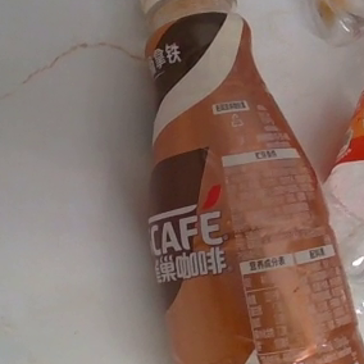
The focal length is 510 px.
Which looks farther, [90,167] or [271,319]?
[90,167]

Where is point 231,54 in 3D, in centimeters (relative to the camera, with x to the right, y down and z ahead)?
(1.6, -4.0, 16.0)

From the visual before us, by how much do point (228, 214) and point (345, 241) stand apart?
2.23 inches

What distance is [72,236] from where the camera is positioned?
17.0 centimetres

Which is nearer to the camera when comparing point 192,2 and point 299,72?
point 192,2

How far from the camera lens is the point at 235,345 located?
0.134 metres

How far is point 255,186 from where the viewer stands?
0.467 ft

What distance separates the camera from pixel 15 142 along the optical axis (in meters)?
0.166

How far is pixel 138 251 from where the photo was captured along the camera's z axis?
0.180 m

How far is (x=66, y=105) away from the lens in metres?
0.175

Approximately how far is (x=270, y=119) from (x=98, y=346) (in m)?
0.094

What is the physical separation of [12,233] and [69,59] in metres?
0.064

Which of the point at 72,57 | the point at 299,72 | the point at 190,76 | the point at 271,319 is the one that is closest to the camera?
the point at 271,319

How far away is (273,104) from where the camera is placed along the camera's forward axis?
162 millimetres

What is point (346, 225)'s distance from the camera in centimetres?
17.5

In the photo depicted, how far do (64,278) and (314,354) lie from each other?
0.273 ft

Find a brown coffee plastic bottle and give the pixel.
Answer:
[242,255]

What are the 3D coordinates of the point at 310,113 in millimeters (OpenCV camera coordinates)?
(57, -30, 223)
